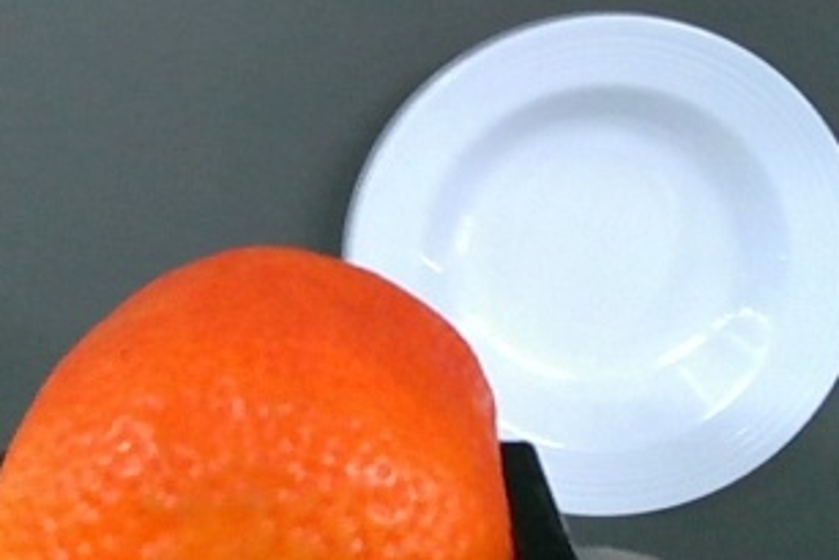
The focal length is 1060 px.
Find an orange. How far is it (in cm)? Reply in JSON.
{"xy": [250, 542], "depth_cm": 11.2}
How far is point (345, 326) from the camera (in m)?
0.13
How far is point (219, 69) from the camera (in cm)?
48.2
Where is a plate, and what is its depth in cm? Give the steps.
Position in the image: (613, 195)
Edges: (469, 53), (794, 432)
Apparent span = sqrt((794 - 469)^2 + (432 - 53)^2) = 499 px
Actual span: about 22.2 cm
Depth = focal length * actual span / apparent span = 1060 * 22.2 / 499 = 47.2 cm
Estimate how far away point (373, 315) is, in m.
0.14
